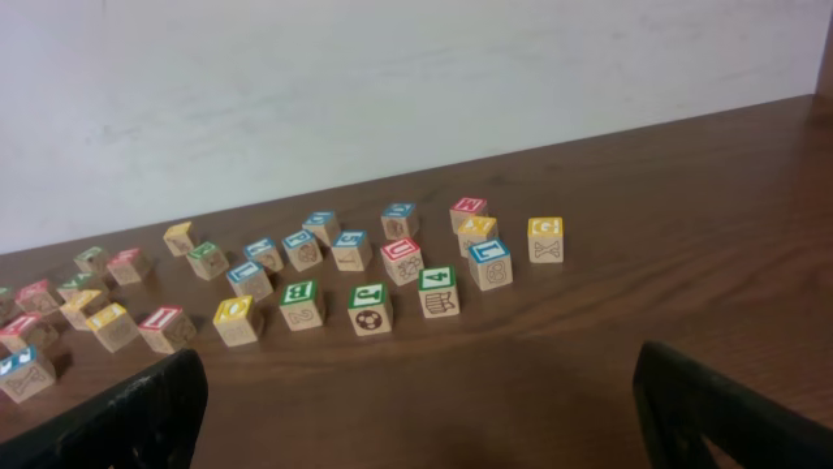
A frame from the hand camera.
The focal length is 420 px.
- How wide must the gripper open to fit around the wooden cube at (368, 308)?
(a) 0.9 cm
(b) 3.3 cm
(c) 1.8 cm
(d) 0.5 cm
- (b)
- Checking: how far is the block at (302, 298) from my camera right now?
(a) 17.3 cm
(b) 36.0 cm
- (b)
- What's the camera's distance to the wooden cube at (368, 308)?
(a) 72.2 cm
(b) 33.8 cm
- (b)
